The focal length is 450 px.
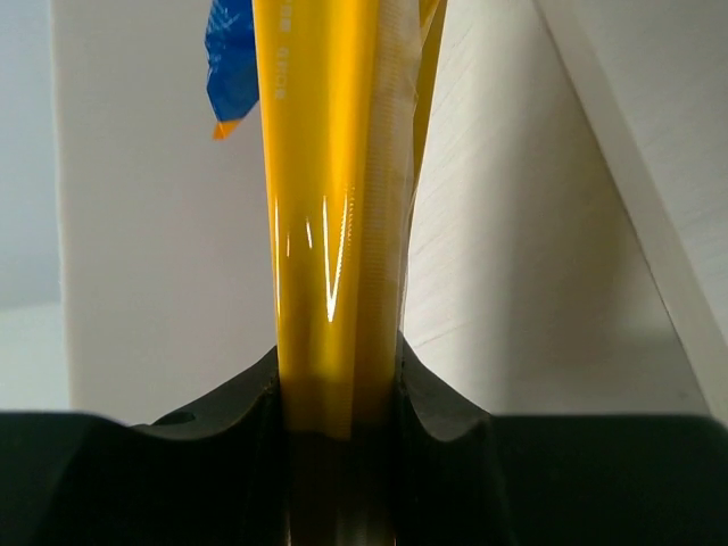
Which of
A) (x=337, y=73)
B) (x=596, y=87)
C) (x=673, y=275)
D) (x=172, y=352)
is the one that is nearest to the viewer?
(x=337, y=73)

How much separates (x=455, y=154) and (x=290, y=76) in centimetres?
37.0

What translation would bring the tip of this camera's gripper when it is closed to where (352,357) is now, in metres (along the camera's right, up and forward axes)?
(0.004, 0.000, -0.055)

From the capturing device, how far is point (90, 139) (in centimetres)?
37.8

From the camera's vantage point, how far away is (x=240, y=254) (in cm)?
39.2

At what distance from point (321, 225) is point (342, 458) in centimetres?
5.1

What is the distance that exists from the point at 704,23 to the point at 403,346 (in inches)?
15.75

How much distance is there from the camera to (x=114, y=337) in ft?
1.105

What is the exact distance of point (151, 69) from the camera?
1.363 ft

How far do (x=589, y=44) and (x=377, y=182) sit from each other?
17.91 inches

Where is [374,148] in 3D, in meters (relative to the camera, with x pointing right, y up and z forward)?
(0.002, 0.026, 0.091)

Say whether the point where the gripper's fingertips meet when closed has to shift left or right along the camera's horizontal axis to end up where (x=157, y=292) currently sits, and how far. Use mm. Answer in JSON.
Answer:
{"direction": "left", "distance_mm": 160}

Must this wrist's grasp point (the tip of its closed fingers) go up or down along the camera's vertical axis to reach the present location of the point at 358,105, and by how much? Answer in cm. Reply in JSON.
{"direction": "up", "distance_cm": 5.1}

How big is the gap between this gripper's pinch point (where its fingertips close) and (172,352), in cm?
24.7

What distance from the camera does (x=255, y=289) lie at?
386 millimetres

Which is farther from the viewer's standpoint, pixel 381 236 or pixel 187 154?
pixel 187 154

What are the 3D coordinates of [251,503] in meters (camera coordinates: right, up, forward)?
(-0.017, -0.034, 0.067)

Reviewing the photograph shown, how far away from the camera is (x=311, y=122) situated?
0.297 ft

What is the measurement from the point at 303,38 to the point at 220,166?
0.347 m

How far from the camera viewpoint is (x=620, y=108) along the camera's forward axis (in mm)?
412

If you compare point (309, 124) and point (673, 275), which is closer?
point (309, 124)

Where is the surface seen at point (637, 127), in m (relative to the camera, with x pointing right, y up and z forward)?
(0.247, 0.135, 0.399)

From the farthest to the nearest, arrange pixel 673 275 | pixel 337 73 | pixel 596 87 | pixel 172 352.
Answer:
1. pixel 596 87
2. pixel 673 275
3. pixel 172 352
4. pixel 337 73

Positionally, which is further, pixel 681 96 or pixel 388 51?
pixel 681 96

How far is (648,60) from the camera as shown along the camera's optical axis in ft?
1.254

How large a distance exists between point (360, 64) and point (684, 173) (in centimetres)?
38.8

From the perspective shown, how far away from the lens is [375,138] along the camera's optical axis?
9.1 cm
